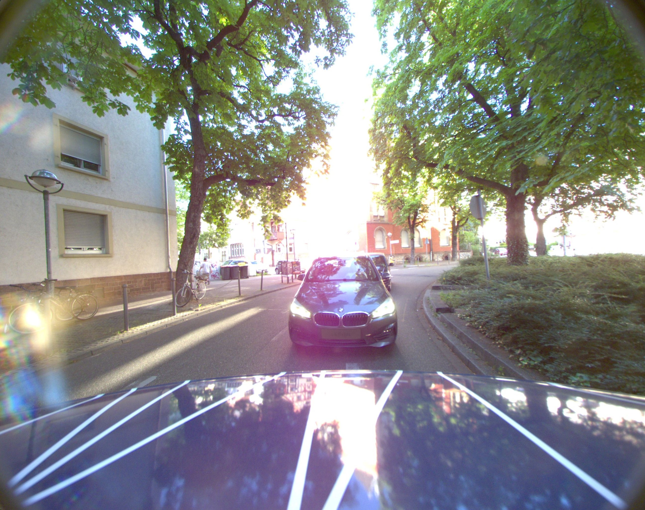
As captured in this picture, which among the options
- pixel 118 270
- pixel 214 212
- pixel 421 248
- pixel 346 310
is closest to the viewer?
pixel 346 310

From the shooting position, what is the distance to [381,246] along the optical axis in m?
28.1

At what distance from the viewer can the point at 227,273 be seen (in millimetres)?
16984

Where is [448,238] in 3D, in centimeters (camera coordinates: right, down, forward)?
(1768, -261, 3205)

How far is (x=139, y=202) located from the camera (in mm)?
9972

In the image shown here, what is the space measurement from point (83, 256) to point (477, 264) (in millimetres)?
17748

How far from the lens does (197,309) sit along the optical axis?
301 inches

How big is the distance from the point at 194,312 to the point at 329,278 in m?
4.65

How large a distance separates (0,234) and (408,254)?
102 feet

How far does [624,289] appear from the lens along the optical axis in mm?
3089

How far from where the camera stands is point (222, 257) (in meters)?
49.7

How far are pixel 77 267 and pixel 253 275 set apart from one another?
42.4 ft

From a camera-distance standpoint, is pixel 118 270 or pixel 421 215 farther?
pixel 421 215

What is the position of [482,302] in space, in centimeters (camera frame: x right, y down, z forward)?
(289, 82, 412)

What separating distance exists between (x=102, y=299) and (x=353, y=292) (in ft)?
32.8

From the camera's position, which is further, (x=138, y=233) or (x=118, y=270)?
(x=138, y=233)

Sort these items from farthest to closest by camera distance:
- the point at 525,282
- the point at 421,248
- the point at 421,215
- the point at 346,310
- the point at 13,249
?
1. the point at 421,248
2. the point at 421,215
3. the point at 13,249
4. the point at 525,282
5. the point at 346,310

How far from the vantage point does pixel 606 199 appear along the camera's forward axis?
13.5 meters

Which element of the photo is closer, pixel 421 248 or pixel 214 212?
pixel 214 212

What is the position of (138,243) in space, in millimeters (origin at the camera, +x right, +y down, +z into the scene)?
(-8073, -591, 9892)

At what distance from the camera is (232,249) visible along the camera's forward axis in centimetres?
4713

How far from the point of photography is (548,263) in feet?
34.4

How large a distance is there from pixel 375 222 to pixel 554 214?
1534 cm
